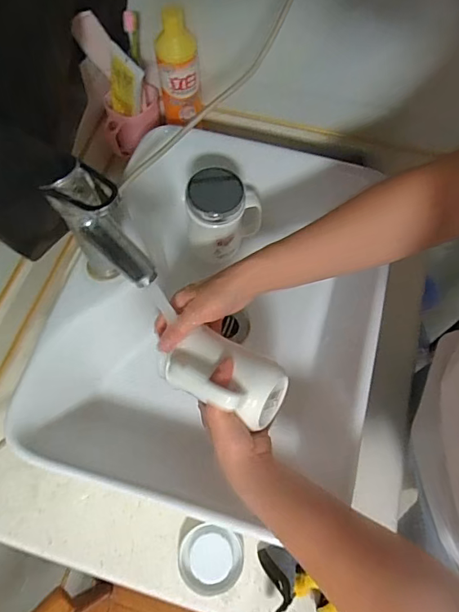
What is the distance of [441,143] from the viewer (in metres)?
0.67

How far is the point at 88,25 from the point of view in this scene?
59.3 centimetres

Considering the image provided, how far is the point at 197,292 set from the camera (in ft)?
1.57

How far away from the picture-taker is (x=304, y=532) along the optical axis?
1.188 ft

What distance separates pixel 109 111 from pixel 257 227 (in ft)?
1.01

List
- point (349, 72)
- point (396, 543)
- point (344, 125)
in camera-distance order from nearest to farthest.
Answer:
1. point (396, 543)
2. point (349, 72)
3. point (344, 125)

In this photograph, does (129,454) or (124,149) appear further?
(124,149)

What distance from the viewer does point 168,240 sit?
71.6 cm

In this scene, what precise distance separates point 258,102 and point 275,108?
3.0 cm

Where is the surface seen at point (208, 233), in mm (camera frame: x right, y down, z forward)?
(-28, -96, 589)

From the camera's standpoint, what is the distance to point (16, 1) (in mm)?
527

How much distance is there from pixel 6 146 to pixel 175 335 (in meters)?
0.24

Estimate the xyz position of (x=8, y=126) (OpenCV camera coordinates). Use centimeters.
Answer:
(-19.1, -15.5, 38.6)

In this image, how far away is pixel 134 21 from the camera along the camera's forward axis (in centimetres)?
58.7

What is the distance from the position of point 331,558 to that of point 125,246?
0.32m

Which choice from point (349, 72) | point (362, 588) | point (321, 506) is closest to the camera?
point (362, 588)

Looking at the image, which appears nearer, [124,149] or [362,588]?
[362,588]

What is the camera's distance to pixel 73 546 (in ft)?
1.78

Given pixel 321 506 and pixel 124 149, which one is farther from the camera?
pixel 124 149

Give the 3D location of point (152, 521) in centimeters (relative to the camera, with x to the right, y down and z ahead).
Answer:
(-9.4, 26.3, 55.1)

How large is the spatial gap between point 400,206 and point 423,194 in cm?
2.3

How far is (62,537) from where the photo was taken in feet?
1.79

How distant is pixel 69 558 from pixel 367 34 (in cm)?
76.9
